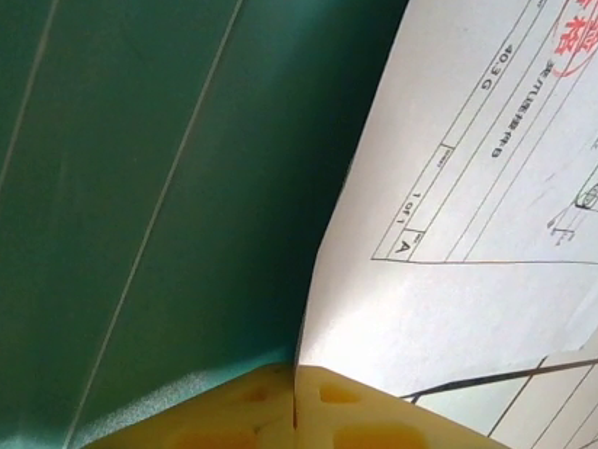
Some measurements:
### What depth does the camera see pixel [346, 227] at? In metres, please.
The depth is 0.100 metres.

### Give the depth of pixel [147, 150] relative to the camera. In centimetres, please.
Around 7.2 centimetres.

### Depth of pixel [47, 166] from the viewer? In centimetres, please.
Approximately 6.5 centimetres.

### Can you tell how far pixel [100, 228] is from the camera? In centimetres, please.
It's about 7.4 centimetres away.

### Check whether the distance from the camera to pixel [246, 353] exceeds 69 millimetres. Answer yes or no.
Yes.

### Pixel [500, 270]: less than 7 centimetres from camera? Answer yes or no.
No.

